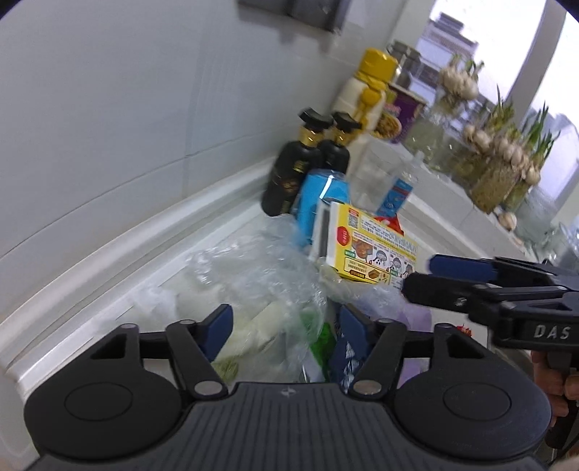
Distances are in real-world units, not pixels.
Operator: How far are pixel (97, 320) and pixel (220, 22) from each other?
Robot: 28.0 cm.
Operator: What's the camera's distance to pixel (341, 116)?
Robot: 32.8 cm.
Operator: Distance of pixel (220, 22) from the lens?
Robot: 15.1 cm.
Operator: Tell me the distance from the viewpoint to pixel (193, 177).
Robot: 25.9 cm.
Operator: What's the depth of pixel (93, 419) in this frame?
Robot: 3.6 cm.
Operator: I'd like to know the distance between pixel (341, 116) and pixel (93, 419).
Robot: 37.7 cm.
